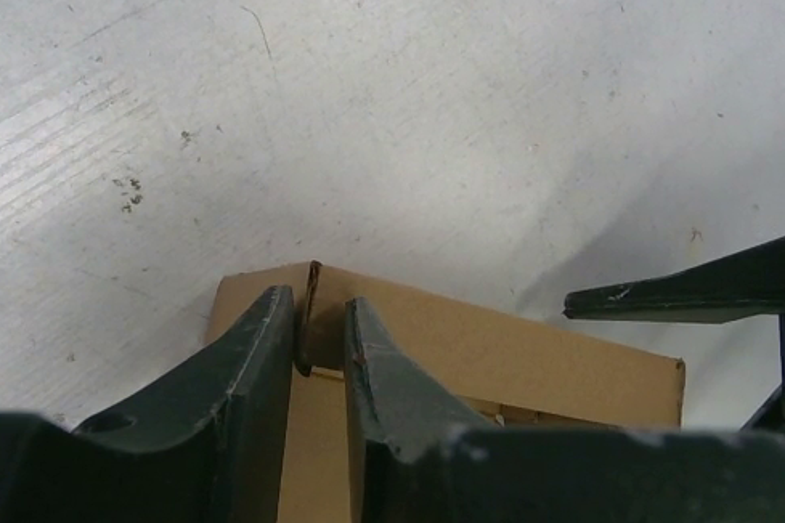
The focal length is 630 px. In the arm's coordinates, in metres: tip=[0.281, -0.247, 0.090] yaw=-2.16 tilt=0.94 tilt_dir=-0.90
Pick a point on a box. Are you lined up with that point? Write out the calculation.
Box: at (522, 371)
Where the gripper would land if lowered vertically: (313, 306)
Gap right in the picture: about 0.060 m
Gap up in the picture: about -0.020 m
Picture right, in the arm's axes = (cos(yaw), sin(yaw)) = (cos(-2.16), sin(-2.16)) = (-0.556, -0.831)
Picture up, in the arm's axes = (-sin(yaw), cos(yaw)) = (0.831, -0.556)
Move = gap right * picture right + gap up * picture up = 0.060 * (-0.556, -0.831) + (-0.020) * (0.831, -0.556) = (-0.050, -0.039) m
Goal = tip + move = (0.281, -0.247) + (-0.050, -0.039) = (0.231, -0.286) m
Length of the move = sqrt((-0.050)^2 + (-0.039)^2) = 0.063 m
Lined up (within 0.02 m)? 0.063 >= 0.02, so no
